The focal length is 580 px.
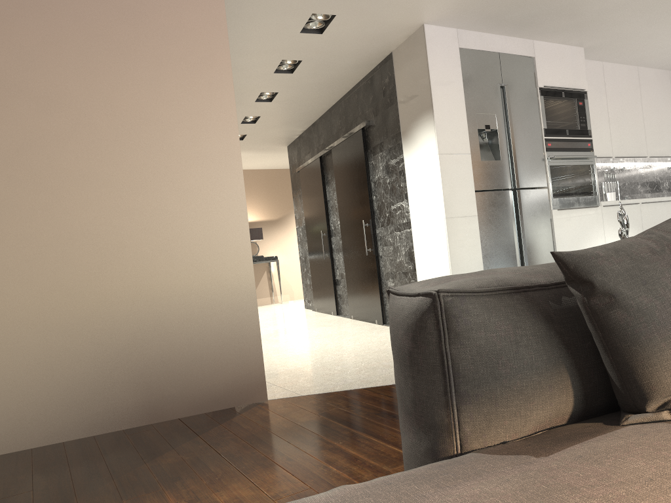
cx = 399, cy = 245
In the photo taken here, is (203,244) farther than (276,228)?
No

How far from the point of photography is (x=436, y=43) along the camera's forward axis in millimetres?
4591

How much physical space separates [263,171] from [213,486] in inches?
361

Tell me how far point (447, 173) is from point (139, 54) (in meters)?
2.37

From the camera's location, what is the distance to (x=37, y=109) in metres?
2.84

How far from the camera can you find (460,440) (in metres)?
1.08

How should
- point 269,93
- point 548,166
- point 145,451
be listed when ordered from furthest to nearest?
1. point 269,93
2. point 548,166
3. point 145,451

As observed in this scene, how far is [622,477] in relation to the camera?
0.78 m

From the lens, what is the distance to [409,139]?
497cm

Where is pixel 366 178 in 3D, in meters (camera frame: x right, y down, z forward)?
(-0.33, -0.68, 5.85)

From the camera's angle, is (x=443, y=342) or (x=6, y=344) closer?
(x=443, y=342)

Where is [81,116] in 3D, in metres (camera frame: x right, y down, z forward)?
(-1.61, -0.65, 2.92)

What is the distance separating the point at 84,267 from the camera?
289cm

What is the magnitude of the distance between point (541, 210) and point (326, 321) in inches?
116

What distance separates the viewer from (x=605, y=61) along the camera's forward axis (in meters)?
6.12

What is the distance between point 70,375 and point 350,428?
57.2 inches

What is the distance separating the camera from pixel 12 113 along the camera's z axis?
9.18 feet

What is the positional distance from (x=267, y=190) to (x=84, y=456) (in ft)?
27.8

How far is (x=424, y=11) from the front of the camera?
4299 mm

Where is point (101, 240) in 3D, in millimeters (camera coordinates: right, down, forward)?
(-1511, -29, 2926)

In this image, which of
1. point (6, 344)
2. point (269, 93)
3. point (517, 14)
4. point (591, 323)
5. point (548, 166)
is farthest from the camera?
point (269, 93)

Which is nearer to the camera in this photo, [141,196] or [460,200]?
[141,196]

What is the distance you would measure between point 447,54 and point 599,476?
4282mm
